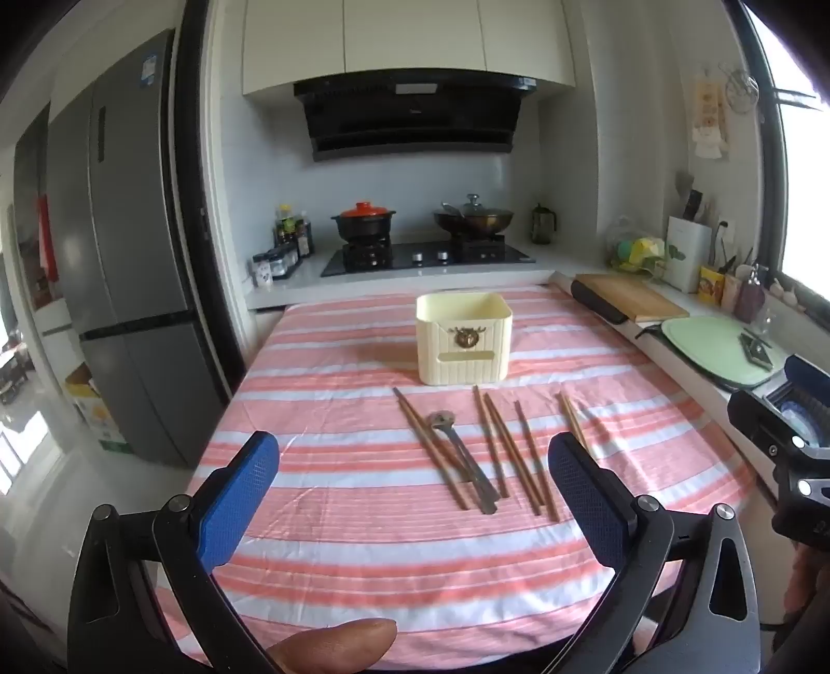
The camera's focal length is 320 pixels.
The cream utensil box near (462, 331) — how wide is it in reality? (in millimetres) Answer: 156 mm
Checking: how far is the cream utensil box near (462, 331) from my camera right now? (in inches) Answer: 20.0 in
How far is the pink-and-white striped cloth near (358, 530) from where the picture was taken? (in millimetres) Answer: 317 mm
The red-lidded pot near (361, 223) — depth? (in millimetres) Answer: 1086 mm
